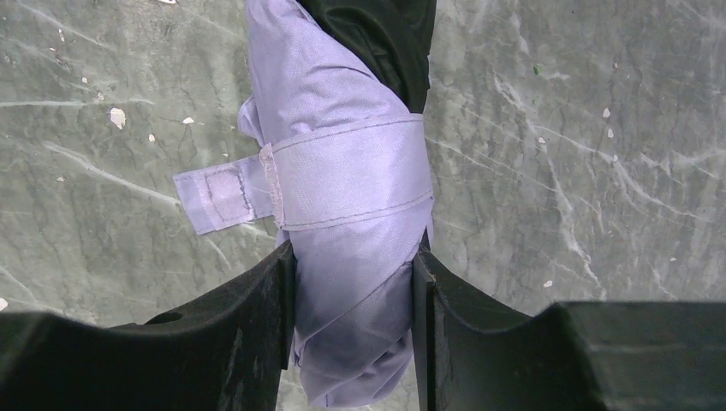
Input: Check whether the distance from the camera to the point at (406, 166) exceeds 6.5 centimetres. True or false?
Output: True.
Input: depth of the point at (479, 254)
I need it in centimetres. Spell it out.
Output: Nineteen centimetres.
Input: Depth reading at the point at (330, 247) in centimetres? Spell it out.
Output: Twelve centimetres.
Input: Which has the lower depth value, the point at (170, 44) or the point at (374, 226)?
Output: The point at (374, 226).
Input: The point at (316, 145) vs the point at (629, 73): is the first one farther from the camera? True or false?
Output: False.
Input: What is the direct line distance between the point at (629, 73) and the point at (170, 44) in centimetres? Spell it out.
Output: Twenty-one centimetres.
